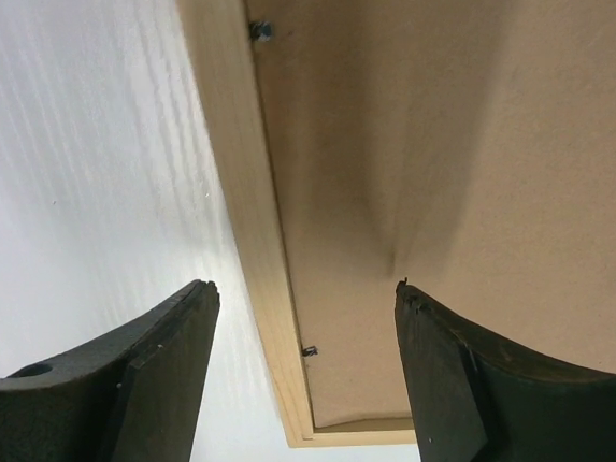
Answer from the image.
The estimated depth of the spot at <460, 3> from the camera is 0.11 meters.
The camera depth at the spot at <217, 359> is 0.20 meters.
From the viewpoint of this photo, the spot at <171, 165> is 0.14 meters away.
The distance between the lens and the spot at <388, 19> is 0.11 meters.
From where the picture was taken, the spot at <217, 118> is about 0.13 meters away.
